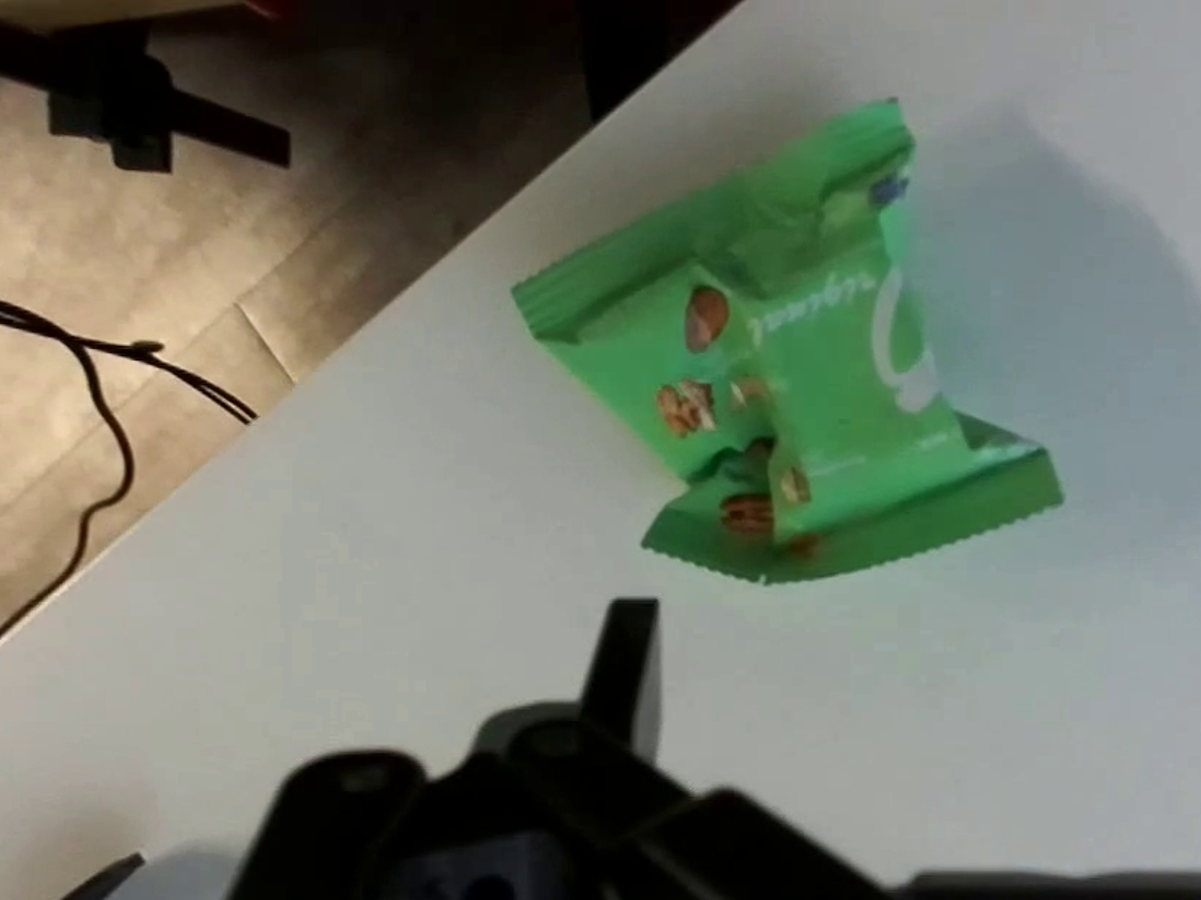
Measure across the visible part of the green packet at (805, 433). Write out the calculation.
Actual size ≈ 8.5 cm
Endpoints: (702, 191), (862, 567)
Apparent size = √((862 - 702)² + (567 - 191)²) = 409 px
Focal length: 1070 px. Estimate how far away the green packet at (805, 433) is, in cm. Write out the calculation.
Depth = focal length · actual size / apparent size = 1070 · 8.5 / 409 = 22.2 cm
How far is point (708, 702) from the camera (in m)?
0.262
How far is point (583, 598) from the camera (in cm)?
26.4
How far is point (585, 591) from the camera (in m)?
0.264
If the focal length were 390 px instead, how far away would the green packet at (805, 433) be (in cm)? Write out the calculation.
Depth = focal length · actual size / apparent size = 390 · 8.5 / 409 = 8.1 cm
